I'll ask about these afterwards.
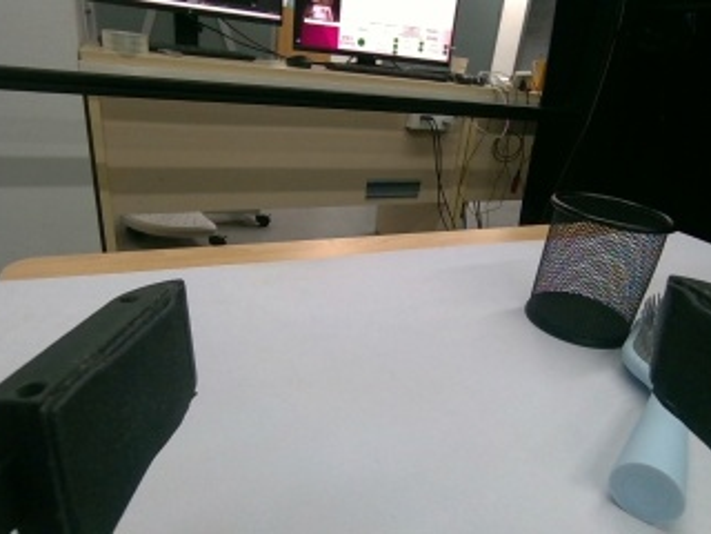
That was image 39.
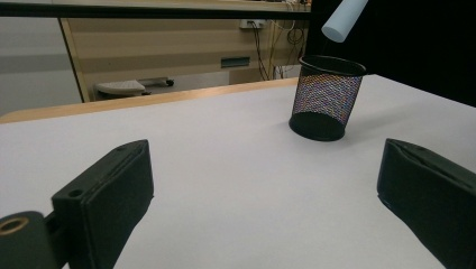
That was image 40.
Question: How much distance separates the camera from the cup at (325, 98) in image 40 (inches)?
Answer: It's 12.4 inches away.

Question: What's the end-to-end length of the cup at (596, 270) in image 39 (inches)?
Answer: 4.7 inches end to end.

